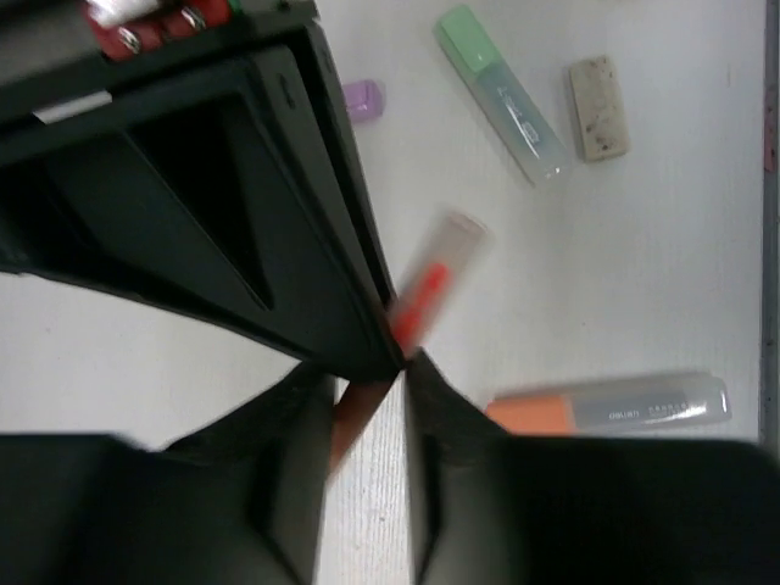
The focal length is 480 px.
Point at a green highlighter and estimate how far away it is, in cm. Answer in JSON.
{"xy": [500, 92], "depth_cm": 26.3}
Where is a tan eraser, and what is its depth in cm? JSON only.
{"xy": [597, 109], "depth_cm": 25.0}
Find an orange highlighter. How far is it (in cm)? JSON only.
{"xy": [609, 408], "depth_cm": 24.0}
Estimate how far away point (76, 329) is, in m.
0.367
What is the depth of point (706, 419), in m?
0.230
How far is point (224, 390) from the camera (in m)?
0.324
